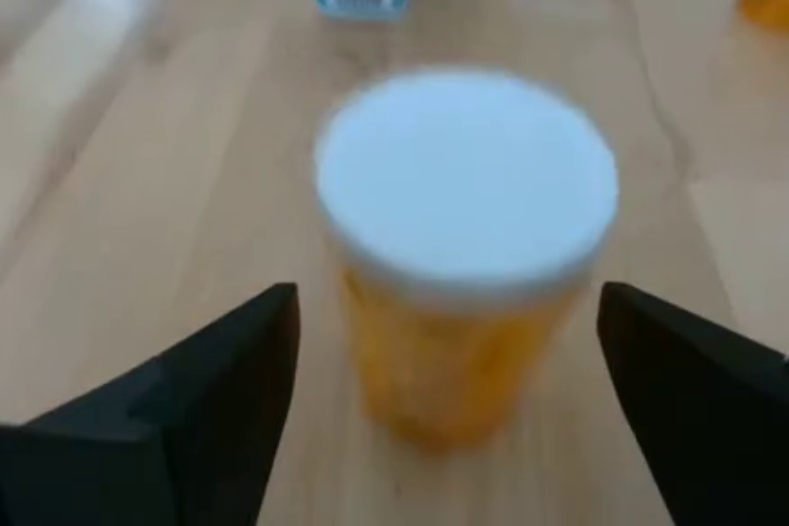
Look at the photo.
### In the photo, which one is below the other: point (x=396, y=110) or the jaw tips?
the jaw tips

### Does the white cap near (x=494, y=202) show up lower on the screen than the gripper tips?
no

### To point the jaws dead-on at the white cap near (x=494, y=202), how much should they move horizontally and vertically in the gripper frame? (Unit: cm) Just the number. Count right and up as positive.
[+0.4, +2.7]

